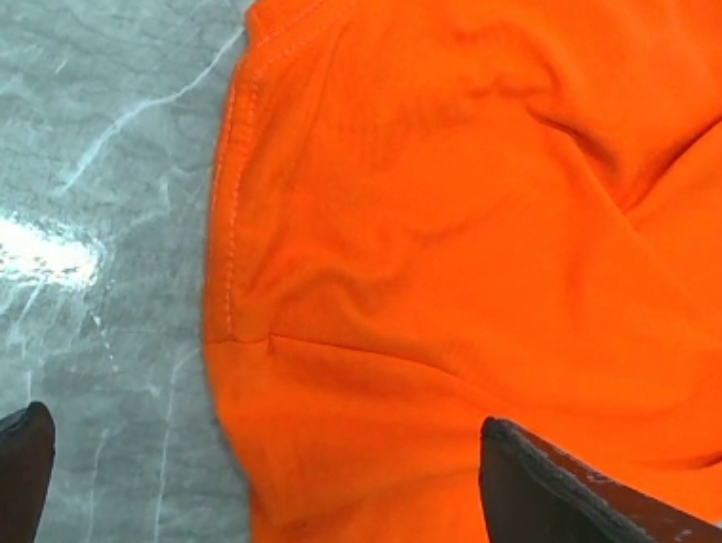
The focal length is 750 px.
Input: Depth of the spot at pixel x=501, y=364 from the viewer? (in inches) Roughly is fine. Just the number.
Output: 12
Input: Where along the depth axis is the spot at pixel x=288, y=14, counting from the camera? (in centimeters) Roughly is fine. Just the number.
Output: 27
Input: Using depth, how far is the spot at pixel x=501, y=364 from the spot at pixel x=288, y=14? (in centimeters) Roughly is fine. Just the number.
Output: 15
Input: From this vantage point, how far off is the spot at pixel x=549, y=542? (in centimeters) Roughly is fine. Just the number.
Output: 11
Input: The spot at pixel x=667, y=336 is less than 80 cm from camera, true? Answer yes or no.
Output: Yes
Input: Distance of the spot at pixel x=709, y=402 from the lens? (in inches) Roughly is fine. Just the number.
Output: 13
